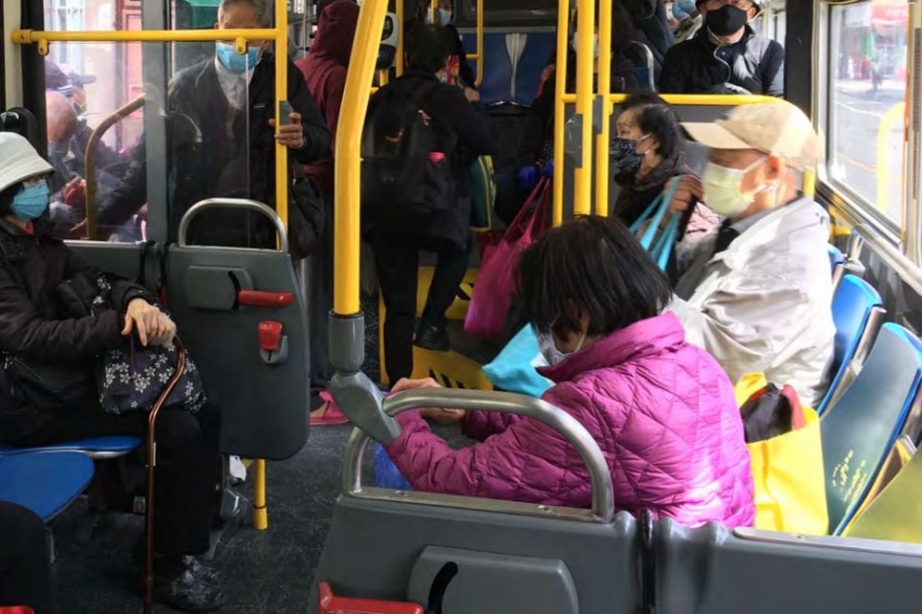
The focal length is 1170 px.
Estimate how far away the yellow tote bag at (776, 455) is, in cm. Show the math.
Edge pixels: (762, 374), (785, 532)
Actual size: about 27.4 cm
Apparent size = sqrt((785 - 762)^2 + (532 - 374)^2) = 160 px
Distance = focal length * actual size / apparent size = 1170 * 27.4 / 160 = 200.4 cm
